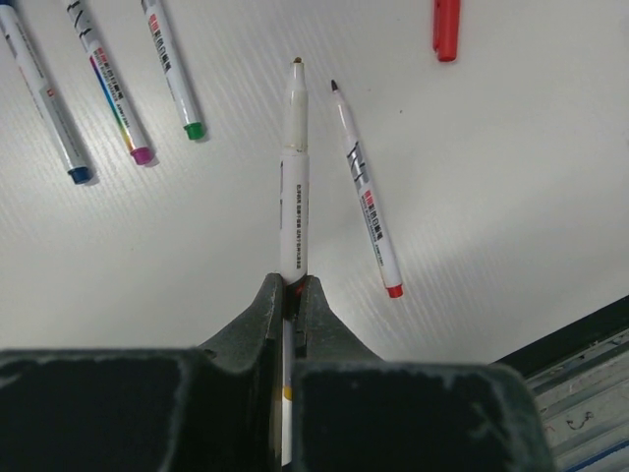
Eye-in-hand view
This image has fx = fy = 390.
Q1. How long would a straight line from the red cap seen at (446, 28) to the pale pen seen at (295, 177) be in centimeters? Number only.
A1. 16.0

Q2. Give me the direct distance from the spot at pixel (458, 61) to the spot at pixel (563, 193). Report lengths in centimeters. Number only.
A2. 10.7

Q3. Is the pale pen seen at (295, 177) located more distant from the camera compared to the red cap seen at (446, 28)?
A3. nope

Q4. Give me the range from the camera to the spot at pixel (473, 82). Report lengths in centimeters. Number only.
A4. 23.2

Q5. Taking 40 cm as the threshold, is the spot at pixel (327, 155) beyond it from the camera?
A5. nope

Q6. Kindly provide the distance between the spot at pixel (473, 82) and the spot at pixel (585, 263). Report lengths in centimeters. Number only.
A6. 13.9

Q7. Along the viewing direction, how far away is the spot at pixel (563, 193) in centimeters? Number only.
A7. 24.3

